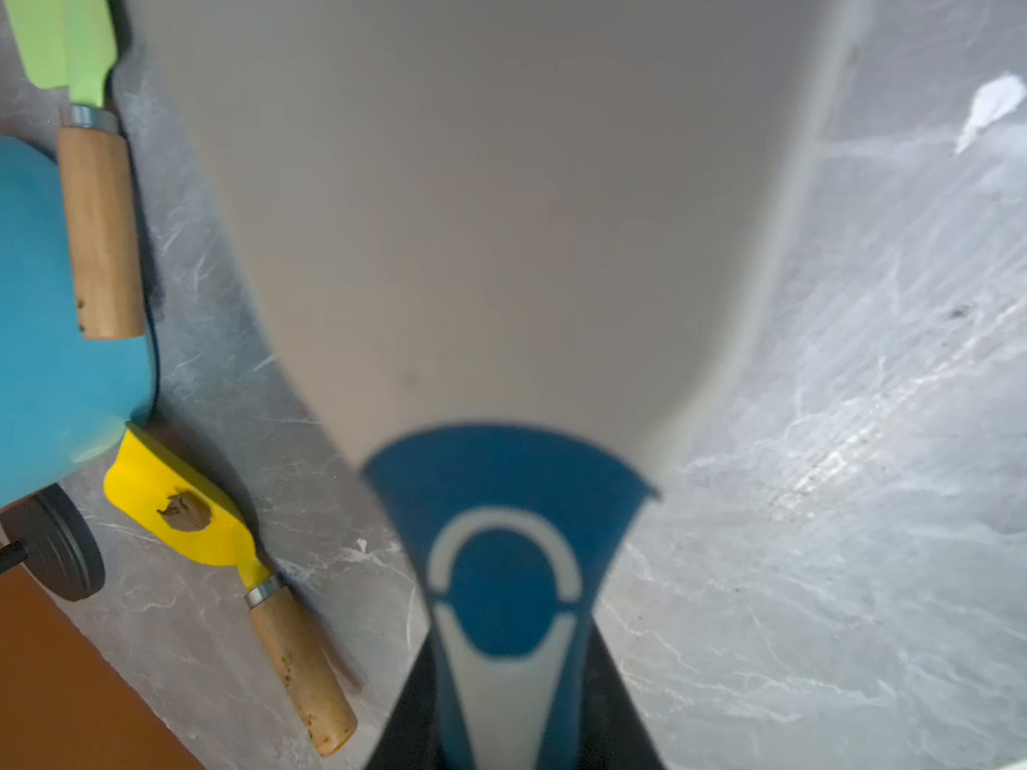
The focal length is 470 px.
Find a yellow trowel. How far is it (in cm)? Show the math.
Location: (159, 490)
Opposite edges: (122, 441), (356, 724)
Size in the image = sqrt((356 - 122)^2 + (724 - 441)^2) = 367 px
Real size: about 18.2 cm
Depth = focal length * real size / size in the image = 470 * 18.2 / 367 = 23.3 cm
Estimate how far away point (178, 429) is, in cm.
25.3
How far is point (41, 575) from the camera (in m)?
0.381
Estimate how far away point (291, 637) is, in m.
0.239
